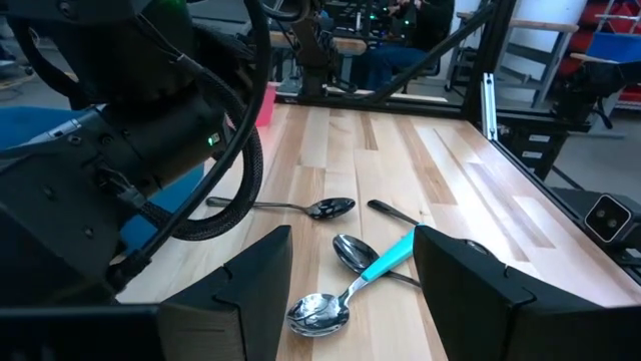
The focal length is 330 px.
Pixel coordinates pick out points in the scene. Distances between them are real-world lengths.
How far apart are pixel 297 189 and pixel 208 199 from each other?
0.358 feet

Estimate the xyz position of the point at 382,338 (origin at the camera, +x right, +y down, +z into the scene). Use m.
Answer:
(0.044, 0.116, 0.242)

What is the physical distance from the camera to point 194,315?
42mm

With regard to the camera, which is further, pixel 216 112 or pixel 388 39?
pixel 388 39

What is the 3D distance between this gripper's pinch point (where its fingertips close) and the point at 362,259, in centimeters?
19.3

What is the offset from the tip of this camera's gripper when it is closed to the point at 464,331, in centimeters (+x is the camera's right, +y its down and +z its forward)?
(2.3, 1.5, -3.4)

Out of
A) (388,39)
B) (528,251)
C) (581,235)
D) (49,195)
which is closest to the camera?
(49,195)

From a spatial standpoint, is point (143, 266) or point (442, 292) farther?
point (143, 266)

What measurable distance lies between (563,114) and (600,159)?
2.989 metres

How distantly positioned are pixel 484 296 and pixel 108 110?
0.163m

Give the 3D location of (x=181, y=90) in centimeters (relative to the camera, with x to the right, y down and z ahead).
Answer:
(-6.9, -4.5, 15.6)

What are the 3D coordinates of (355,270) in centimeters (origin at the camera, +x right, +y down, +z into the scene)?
(2.8, 7.8, 29.1)

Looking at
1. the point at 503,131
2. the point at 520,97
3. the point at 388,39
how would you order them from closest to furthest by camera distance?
the point at 503,131 < the point at 388,39 < the point at 520,97

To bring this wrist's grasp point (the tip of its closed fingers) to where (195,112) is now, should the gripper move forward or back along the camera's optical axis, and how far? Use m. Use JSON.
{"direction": "forward", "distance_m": 0.052}

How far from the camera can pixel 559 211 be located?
0.421 meters

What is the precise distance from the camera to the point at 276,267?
81 millimetres

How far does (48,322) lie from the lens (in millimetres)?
35

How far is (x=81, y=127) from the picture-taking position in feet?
0.460

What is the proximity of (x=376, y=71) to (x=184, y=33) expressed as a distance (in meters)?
2.138

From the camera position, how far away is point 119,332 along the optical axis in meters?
0.036

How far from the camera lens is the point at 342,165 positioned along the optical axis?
1.593 ft

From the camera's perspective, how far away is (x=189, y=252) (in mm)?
303

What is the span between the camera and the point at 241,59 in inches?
6.55

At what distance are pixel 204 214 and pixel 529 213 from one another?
1.301 ft

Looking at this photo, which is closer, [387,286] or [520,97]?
[387,286]

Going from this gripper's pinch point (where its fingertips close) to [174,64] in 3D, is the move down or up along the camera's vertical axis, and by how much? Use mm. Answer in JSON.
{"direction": "up", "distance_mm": 71}

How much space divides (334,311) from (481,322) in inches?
7.27
